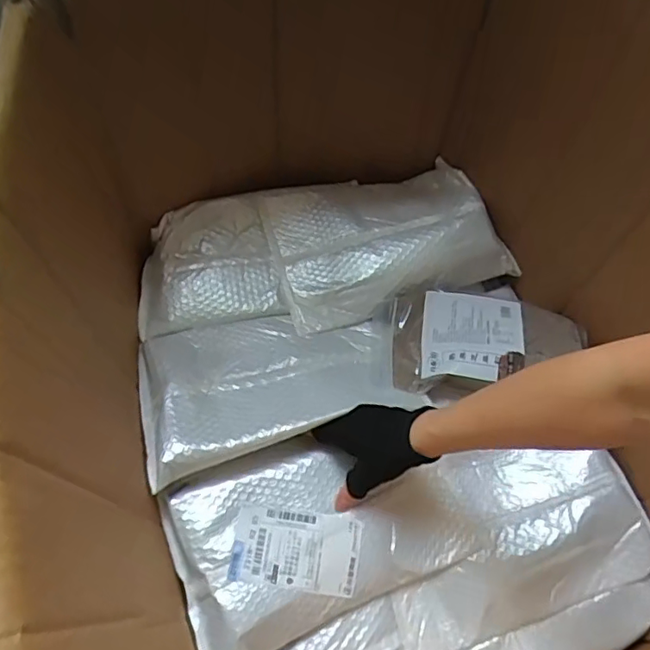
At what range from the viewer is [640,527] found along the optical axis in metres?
0.599

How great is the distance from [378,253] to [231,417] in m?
0.283

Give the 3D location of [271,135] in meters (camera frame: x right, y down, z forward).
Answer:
(-0.072, -0.259, 0.751)

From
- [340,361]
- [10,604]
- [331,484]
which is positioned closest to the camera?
[10,604]

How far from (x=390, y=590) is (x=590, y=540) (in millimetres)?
225

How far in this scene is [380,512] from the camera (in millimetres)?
602

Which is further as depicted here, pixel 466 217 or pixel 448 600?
pixel 466 217

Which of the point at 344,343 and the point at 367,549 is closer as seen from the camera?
the point at 367,549

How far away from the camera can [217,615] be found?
52.3 centimetres

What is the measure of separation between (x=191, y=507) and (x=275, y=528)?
8.7 cm

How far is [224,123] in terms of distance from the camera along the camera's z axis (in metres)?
0.716

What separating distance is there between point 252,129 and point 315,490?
47.0 centimetres

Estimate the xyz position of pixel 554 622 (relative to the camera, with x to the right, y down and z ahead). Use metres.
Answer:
(0.246, 0.318, 0.587)

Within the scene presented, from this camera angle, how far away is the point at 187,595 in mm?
543

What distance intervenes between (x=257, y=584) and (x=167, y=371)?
23.6 centimetres

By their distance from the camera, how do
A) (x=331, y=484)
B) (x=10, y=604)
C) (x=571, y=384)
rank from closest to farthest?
(x=10, y=604)
(x=571, y=384)
(x=331, y=484)

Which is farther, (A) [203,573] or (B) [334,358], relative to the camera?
(B) [334,358]

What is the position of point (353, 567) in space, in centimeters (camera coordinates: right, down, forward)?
(2.9, 24.9, 56.3)

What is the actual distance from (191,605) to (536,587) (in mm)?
363

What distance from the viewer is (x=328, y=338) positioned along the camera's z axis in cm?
68.7

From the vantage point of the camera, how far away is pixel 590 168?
0.584 metres

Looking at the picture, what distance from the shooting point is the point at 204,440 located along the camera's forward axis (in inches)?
21.81

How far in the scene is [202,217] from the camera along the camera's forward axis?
0.706 m
